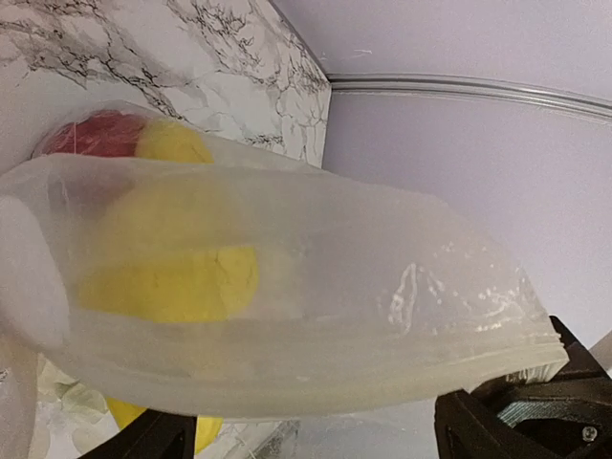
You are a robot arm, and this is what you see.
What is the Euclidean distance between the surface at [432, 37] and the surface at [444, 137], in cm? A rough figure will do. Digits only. 20
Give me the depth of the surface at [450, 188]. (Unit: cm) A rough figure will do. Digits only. 57
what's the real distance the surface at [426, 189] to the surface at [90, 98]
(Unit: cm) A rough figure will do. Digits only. 55
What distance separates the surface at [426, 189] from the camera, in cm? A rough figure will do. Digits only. 58
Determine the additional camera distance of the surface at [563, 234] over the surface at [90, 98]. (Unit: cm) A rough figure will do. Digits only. 31
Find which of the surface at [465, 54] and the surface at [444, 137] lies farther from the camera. surface at [444, 137]
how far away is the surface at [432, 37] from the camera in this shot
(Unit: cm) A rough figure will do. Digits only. 44
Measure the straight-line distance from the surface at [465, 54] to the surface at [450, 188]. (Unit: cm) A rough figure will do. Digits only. 25
